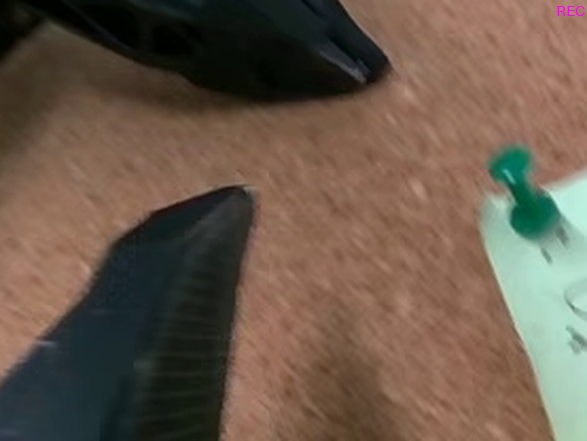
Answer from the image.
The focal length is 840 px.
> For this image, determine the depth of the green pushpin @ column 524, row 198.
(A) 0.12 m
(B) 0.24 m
(A) 0.12 m
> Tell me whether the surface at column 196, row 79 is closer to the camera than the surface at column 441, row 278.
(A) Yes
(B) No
(B) No
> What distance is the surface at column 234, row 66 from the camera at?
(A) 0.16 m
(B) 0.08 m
(A) 0.16 m
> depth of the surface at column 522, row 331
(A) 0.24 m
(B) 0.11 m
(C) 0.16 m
(B) 0.11 m
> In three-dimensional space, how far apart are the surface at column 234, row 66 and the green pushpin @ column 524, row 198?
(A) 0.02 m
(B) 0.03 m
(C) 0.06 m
(C) 0.06 m
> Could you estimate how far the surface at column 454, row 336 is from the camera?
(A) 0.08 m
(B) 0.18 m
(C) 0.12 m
(C) 0.12 m
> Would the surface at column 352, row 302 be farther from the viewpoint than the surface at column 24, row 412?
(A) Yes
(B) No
(A) Yes
